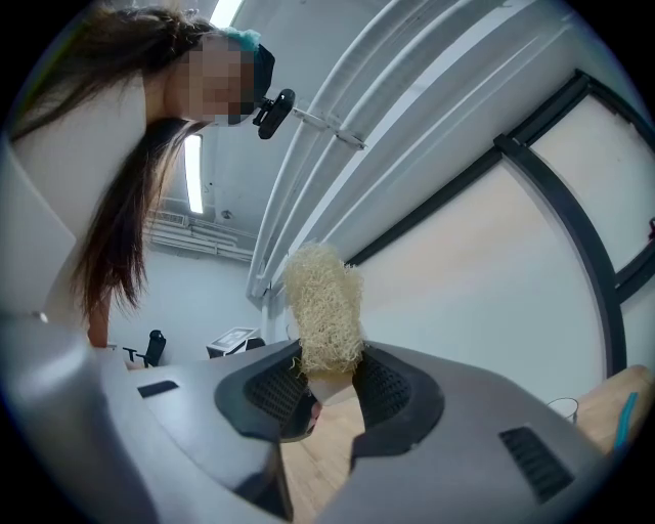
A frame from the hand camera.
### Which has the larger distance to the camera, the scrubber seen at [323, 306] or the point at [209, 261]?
the point at [209, 261]

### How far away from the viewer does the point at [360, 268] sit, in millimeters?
1387 millimeters

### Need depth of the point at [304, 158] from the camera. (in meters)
0.793 meters

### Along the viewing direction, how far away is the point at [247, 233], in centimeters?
245.0 centimeters

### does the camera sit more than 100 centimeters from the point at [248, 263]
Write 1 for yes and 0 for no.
1

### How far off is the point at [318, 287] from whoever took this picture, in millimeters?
105 millimeters

